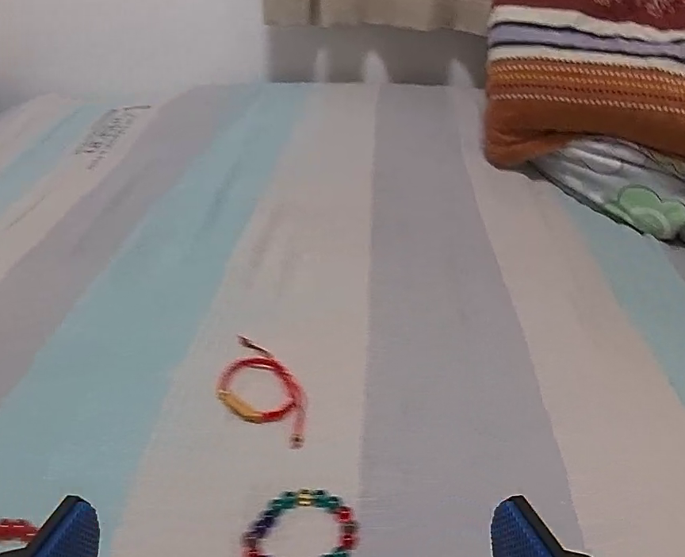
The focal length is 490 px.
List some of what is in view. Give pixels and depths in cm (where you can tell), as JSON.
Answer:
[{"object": "pillow", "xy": [676, 64]}, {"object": "multicoloured beaded bracelet", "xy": [300, 538]}, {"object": "striped mattress", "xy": [407, 263], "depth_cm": 53.2}, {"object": "red cord bracelet", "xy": [264, 389]}]

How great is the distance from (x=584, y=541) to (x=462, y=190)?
0.535m

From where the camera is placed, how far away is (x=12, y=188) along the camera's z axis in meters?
0.735

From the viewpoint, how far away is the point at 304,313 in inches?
17.63

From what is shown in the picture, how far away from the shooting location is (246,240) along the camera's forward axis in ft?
1.834

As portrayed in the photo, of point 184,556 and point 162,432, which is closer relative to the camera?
point 184,556

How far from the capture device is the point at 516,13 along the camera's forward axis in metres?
0.700

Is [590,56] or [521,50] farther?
[521,50]

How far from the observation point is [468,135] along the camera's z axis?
86.8 centimetres

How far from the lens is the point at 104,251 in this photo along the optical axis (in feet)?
1.782

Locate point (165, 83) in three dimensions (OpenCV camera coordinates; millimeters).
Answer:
(-422, -502, 1096)

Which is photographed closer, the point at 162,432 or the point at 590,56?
the point at 162,432

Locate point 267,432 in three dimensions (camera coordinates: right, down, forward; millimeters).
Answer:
(-52, 106, 325)

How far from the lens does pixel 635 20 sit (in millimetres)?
613

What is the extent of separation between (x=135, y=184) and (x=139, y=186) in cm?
1.3

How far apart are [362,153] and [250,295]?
40.4cm

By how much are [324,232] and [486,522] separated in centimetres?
38.7

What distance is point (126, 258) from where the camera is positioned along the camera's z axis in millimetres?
529
